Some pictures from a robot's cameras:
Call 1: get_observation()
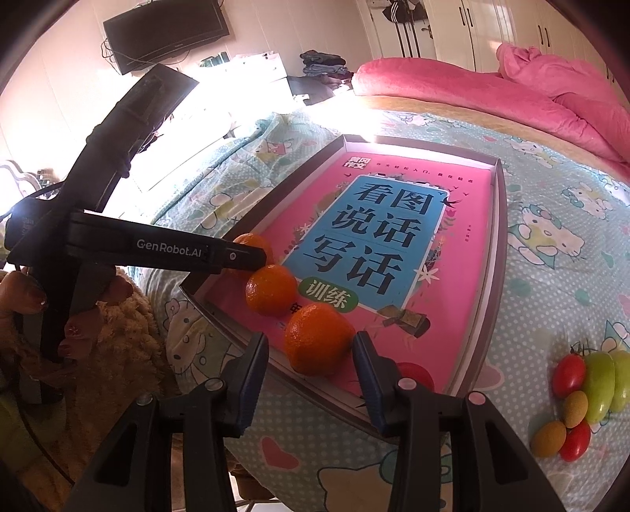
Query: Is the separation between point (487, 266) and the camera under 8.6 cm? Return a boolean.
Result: false
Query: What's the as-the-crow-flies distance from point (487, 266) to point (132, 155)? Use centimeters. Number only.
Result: 24.2
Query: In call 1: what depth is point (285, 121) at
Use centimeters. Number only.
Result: 48.5
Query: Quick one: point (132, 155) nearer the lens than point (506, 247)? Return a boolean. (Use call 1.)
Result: true
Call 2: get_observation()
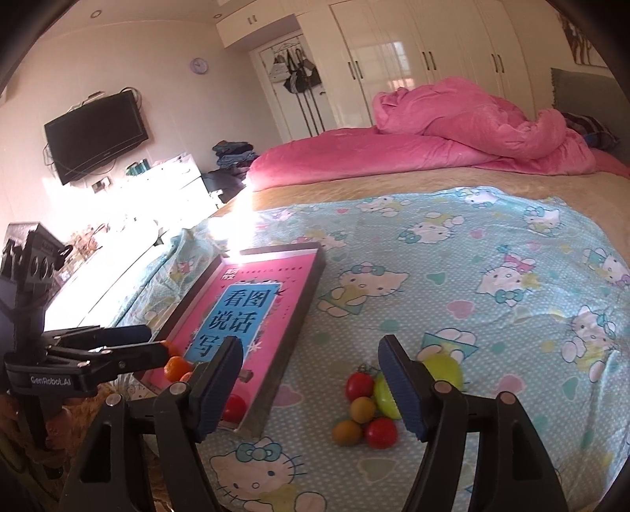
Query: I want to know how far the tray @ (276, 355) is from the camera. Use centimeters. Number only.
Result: 24.2
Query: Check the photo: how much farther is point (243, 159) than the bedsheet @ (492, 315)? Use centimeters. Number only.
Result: 181.6
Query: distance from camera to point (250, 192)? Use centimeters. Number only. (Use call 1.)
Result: 32.7
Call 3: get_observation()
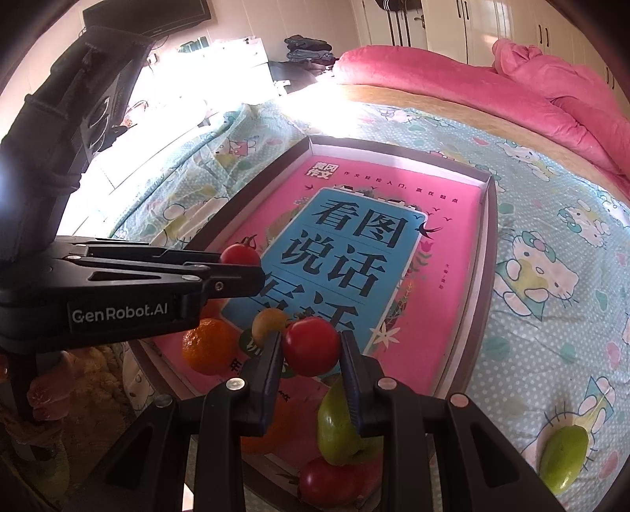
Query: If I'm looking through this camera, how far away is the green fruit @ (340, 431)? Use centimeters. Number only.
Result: 8.8
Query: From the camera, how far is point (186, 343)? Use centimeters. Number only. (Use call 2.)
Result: 33.2
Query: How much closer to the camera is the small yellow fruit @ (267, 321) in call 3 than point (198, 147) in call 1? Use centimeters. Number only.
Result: 86.1
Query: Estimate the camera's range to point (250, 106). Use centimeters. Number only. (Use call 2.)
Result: 245.7
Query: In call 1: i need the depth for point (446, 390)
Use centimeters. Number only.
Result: 11.4
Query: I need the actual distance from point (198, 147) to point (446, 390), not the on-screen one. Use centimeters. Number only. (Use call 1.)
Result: 132.1
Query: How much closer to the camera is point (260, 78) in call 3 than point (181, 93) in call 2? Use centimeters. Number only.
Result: 45.4
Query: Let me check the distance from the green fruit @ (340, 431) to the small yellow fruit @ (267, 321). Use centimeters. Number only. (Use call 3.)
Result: 7.8
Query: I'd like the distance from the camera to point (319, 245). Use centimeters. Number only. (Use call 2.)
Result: 38.2
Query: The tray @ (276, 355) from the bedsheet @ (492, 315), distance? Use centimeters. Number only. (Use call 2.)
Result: 25.1
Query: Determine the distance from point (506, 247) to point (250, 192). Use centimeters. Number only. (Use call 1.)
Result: 31.7
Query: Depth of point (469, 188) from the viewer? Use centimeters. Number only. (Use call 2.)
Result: 41.9
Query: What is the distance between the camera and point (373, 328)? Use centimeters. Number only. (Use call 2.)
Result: 27.2
